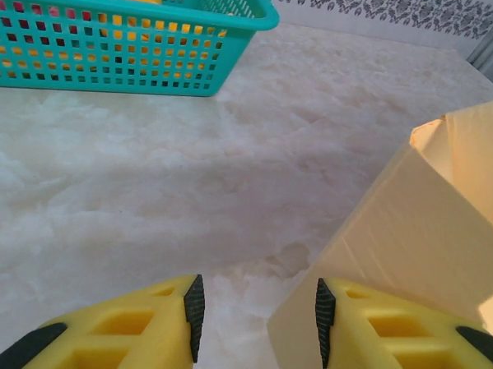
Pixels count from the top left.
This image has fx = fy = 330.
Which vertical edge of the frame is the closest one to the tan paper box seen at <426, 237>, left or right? Right
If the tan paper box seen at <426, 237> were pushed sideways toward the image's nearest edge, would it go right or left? Right
